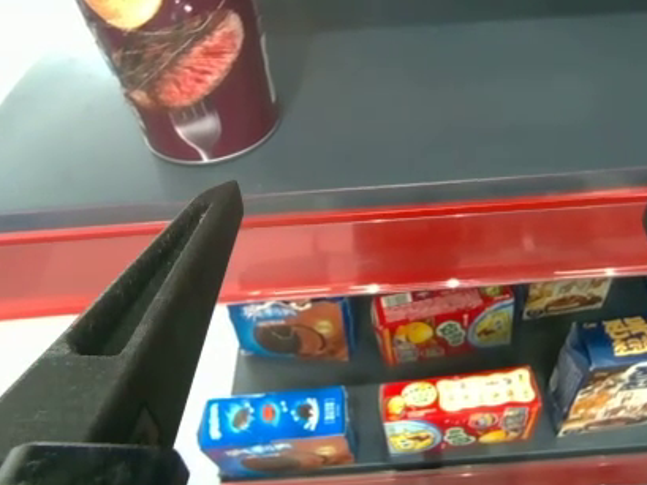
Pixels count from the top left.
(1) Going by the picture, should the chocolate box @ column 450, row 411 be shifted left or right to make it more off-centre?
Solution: Right
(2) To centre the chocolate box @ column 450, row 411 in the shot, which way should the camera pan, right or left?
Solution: Right
